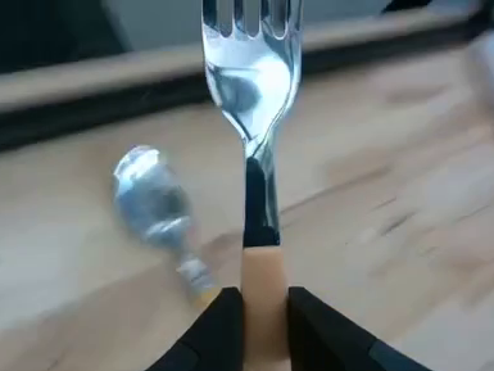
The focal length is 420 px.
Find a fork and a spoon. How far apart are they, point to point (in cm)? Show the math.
Fork: pixel (252, 59), depth ~ 10.1 cm
Spoon: pixel (152, 204), depth ~ 25.8 cm
Gap in the image plane ~ 5.7 cm
Depth gap = 25.8 - 10.1 = 15.7 cm
Total distance = sqrt(gap in the image plane**2 + depth gap**2) = sqrt(5.7**2 + 15.7**2) = 16.7 cm
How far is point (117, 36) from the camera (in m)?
0.601
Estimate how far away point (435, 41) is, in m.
0.450
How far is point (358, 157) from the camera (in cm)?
36.6
